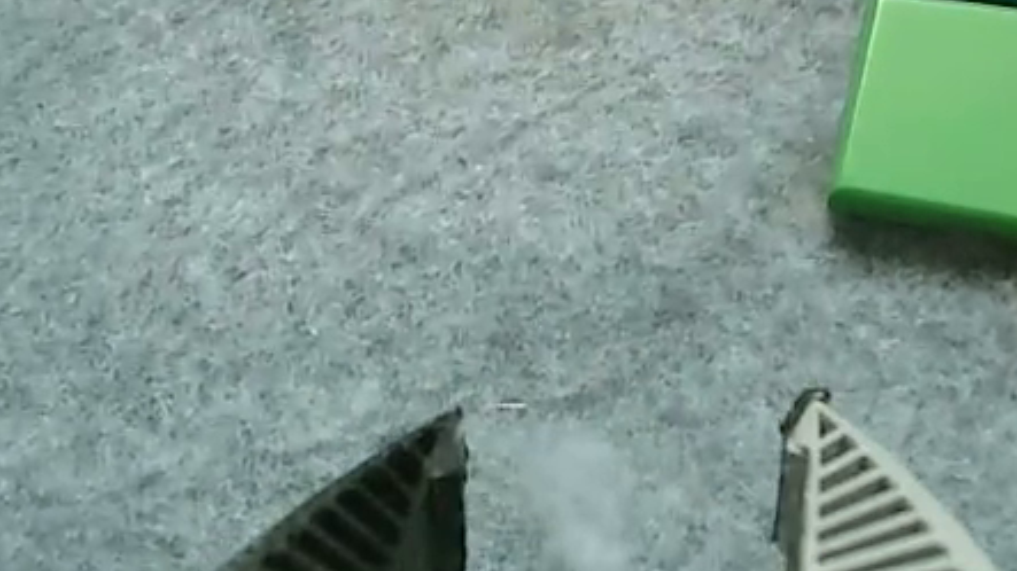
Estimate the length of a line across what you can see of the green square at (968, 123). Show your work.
Actual span ≈ 3.5 cm
Opposite edges: (953, 225), (987, 5)
Span in the image = √((987 − 953)² + (225 − 5)²) = 223 px
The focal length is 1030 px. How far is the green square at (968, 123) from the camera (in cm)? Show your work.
Depth = focal length × actual span / span in the image = 1030 × 3.5 / 223 = 16.2 cm
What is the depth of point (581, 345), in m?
0.167
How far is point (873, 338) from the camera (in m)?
0.159
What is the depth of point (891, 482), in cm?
11.1
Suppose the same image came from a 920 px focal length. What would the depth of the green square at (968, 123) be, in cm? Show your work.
Depth = focal length × actual span / span in the image = 920 × 3.5 / 223 = 14.4 cm
